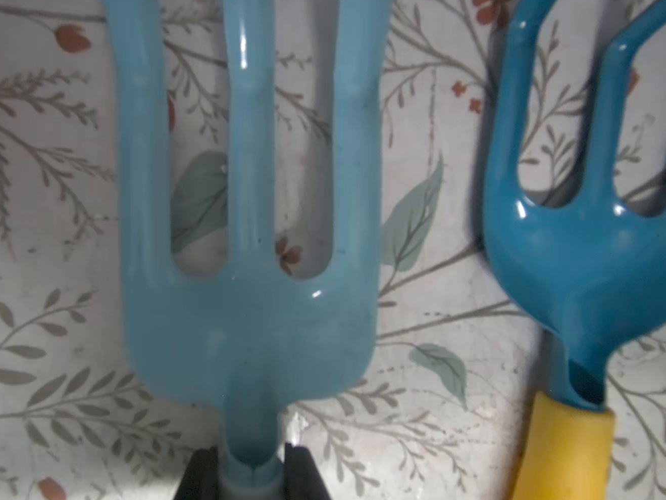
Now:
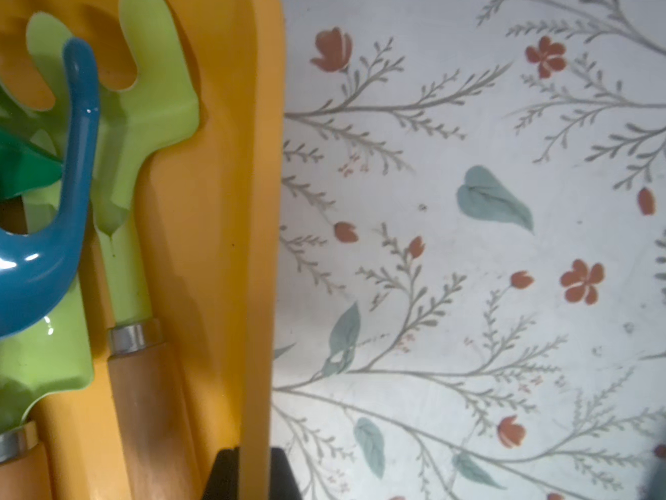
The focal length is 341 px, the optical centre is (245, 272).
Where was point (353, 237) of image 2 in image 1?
out of view
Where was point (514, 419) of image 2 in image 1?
out of view
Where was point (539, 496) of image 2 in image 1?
[49, 43]
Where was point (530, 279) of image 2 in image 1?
out of view
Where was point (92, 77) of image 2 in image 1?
out of view
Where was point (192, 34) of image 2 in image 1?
out of view
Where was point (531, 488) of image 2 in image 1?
[32, 32]
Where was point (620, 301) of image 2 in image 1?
out of view
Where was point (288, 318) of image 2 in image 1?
out of view
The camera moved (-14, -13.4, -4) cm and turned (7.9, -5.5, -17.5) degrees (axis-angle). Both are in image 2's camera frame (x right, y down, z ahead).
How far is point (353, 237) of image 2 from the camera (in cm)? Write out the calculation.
Same point in image 1: out of view, so can't triangulate
Depth ≈ 13.2 cm
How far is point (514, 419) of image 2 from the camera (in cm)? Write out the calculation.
Same point in image 1: out of view, so can't triangulate
Depth ≈ 13.3 cm
